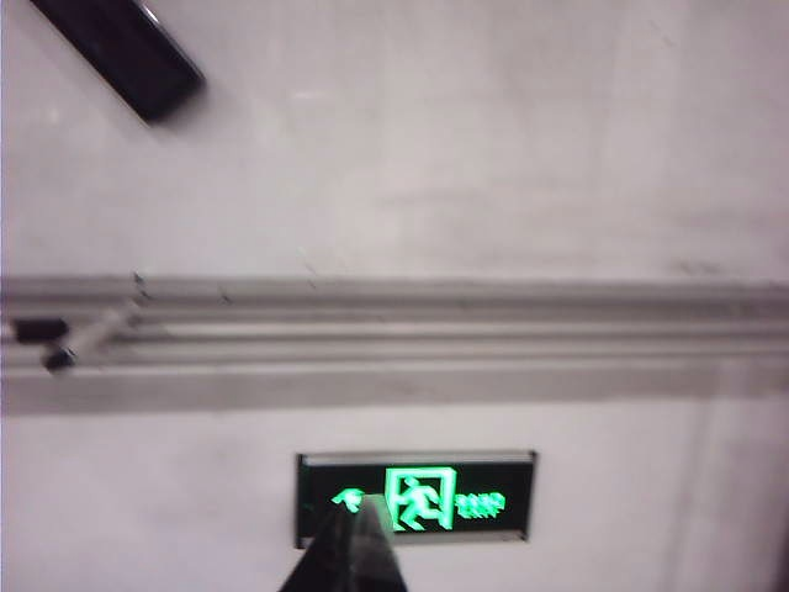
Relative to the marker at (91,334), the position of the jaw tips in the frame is lower.
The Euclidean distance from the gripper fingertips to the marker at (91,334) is 34 cm.
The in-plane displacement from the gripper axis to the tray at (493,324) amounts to 8 cm to the right and 20 cm down.
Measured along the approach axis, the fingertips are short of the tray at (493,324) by 34 cm.
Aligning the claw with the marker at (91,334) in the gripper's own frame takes 20 cm to the left and 13 cm down.
